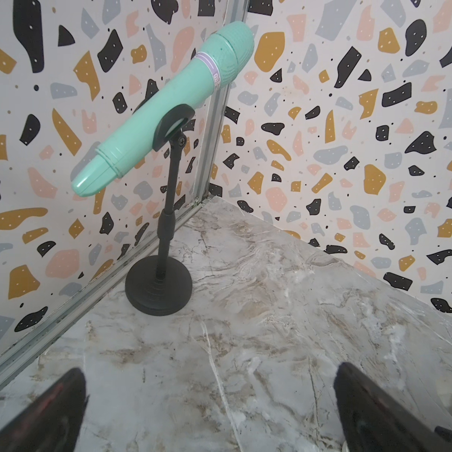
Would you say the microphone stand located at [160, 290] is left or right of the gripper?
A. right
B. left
B
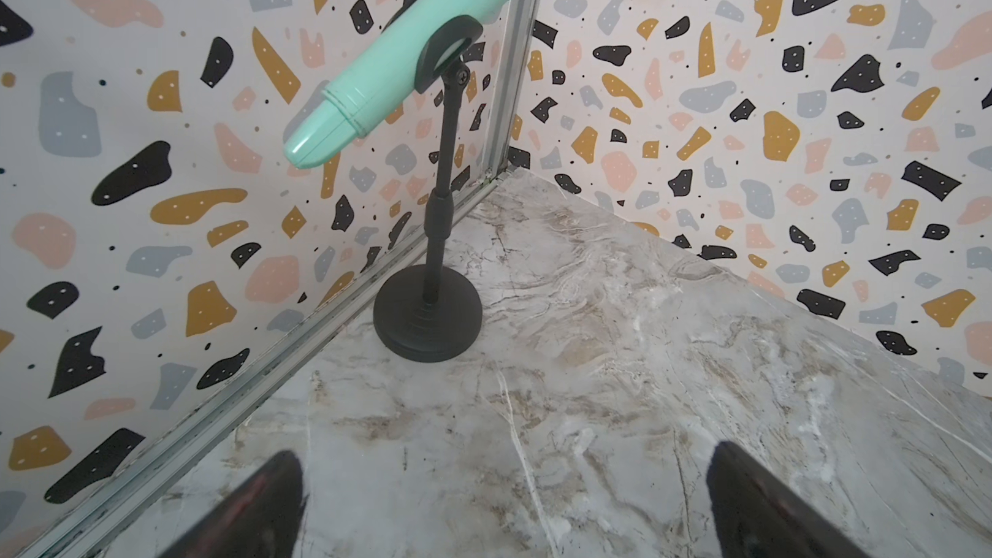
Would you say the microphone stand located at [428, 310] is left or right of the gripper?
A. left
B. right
A
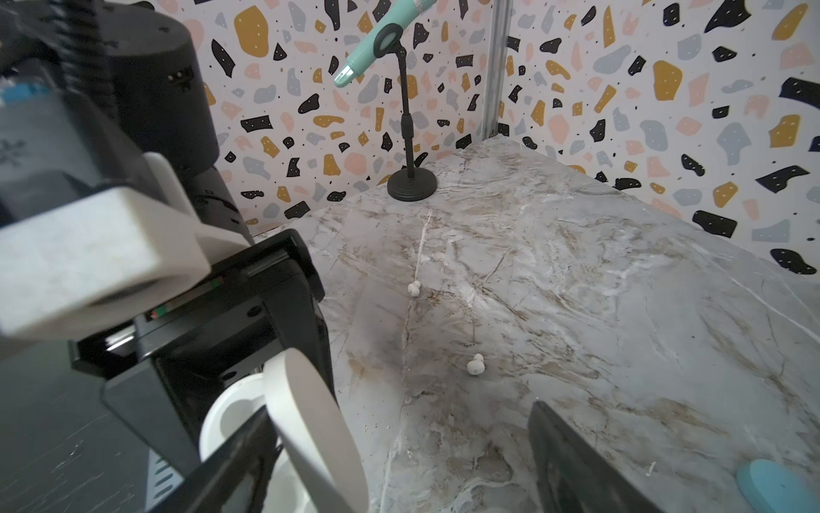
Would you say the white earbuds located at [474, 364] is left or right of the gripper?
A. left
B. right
B
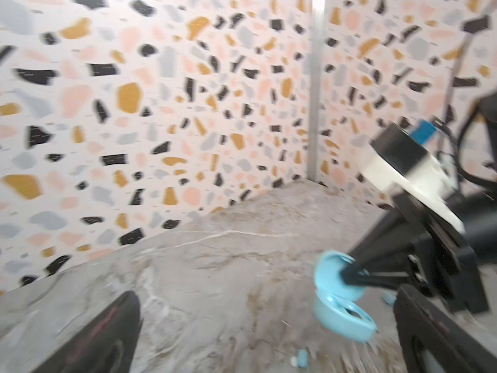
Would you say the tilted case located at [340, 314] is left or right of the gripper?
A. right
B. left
A
